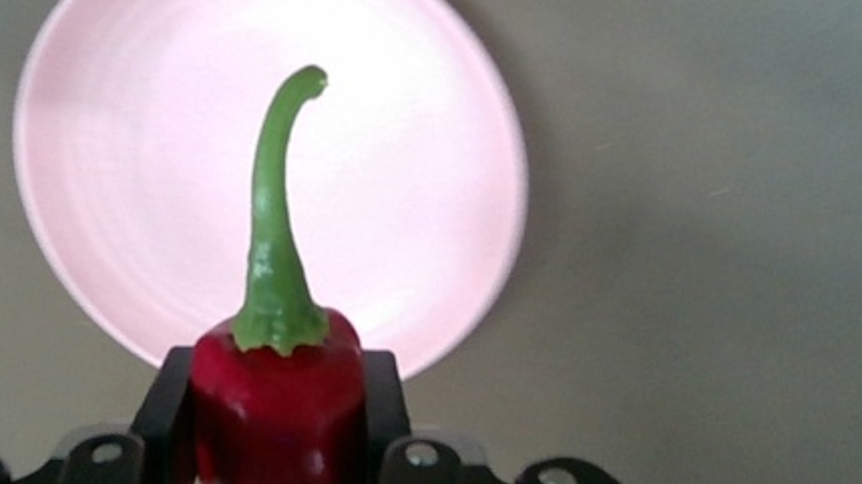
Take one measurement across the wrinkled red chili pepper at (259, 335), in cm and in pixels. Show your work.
Real size ~ 2.7 cm
Endpoints: (202, 337), (355, 332)
Apparent size = sqrt((355 - 202)**2 + (337 - 332)**2) = 153 px
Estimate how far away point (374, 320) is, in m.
0.32
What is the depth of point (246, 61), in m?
0.31
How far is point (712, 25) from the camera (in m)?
0.27
